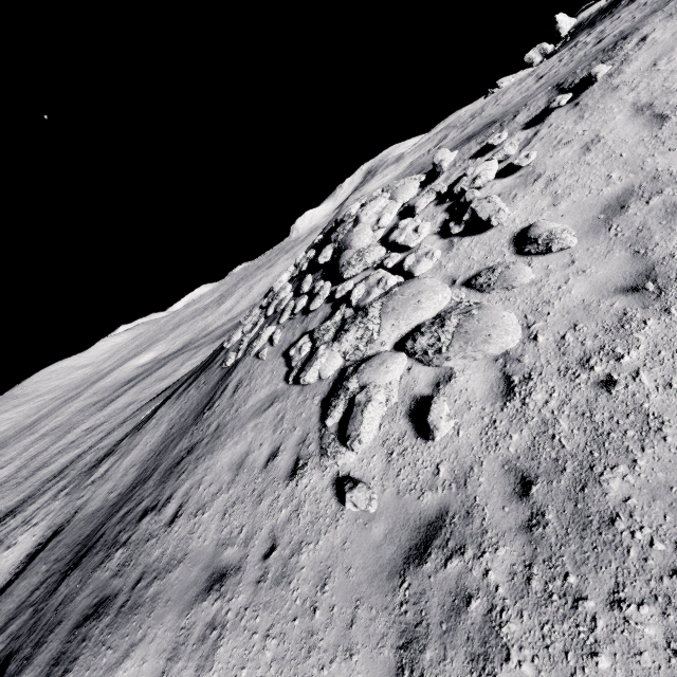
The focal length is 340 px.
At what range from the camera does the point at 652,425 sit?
11.4 ft

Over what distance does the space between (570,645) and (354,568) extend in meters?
2.43

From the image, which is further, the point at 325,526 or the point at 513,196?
the point at 513,196

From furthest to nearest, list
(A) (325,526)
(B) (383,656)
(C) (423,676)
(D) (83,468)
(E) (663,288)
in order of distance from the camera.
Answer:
(D) (83,468), (A) (325,526), (E) (663,288), (B) (383,656), (C) (423,676)

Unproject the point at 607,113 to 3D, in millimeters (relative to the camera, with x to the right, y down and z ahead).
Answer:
(5828, -4866, 7328)

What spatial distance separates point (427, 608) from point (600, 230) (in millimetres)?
5966

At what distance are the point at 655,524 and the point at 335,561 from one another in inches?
142

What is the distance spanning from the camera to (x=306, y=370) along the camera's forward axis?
8.23m

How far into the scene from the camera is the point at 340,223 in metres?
14.2

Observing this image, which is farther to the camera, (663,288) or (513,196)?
(513,196)

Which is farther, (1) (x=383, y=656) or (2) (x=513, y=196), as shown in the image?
(2) (x=513, y=196)

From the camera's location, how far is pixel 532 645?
2900 mm

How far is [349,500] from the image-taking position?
515 centimetres

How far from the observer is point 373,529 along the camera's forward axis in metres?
4.68

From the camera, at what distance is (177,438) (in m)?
13.3

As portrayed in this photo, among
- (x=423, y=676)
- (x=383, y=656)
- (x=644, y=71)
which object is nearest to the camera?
(x=423, y=676)

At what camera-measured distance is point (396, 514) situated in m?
4.62

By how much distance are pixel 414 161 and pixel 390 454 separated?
2432 centimetres

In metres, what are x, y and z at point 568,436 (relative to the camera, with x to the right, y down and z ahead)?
(2.66, 1.13, 3.91)

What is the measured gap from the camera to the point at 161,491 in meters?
10.1

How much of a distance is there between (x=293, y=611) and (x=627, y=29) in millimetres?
25238

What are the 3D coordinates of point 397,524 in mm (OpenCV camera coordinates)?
(783, 2474, 4512)

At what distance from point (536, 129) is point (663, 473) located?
29.8ft
